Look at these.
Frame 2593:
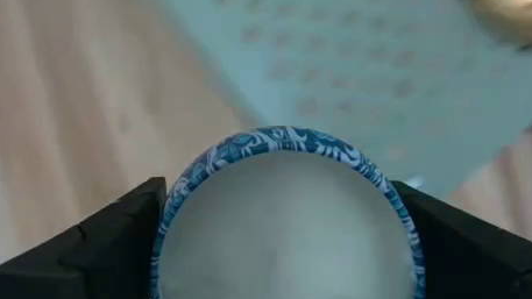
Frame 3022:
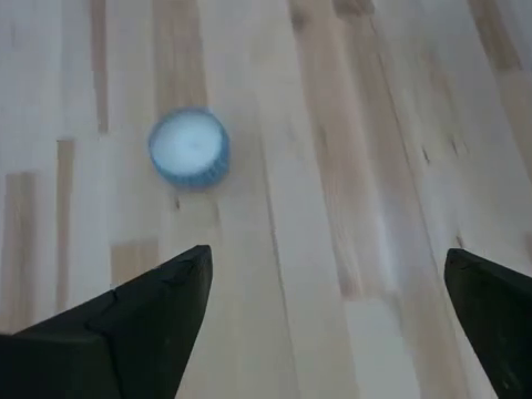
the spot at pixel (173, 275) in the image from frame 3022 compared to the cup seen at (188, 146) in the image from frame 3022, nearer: the spot at pixel (173, 275) in the image from frame 3022
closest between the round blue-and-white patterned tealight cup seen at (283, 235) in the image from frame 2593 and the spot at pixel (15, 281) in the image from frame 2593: the spot at pixel (15, 281) in the image from frame 2593
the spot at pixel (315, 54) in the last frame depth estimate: 33.6 cm
